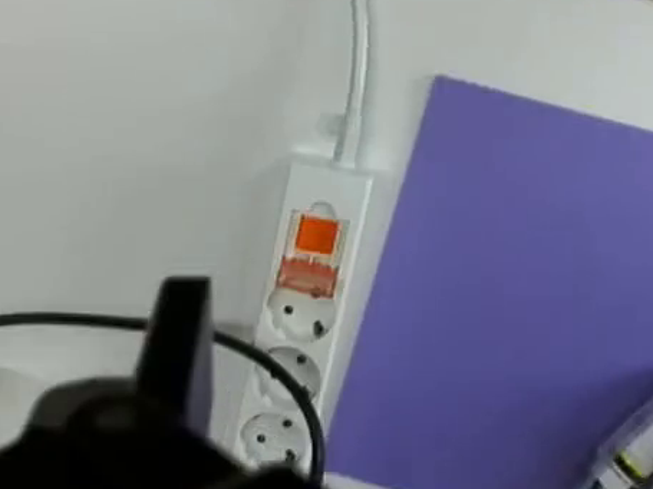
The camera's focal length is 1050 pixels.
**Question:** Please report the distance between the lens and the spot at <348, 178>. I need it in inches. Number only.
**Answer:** 23

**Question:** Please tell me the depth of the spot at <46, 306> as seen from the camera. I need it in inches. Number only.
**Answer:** 25

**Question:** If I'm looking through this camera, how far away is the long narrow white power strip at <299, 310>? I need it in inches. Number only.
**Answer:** 24

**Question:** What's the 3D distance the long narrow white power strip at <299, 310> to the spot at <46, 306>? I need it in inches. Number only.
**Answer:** 6

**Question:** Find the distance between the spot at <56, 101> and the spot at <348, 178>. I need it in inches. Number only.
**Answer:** 7

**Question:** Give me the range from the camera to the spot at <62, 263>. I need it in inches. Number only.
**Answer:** 25

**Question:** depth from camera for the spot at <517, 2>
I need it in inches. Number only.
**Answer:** 23

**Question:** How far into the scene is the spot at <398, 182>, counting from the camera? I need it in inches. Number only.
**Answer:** 24

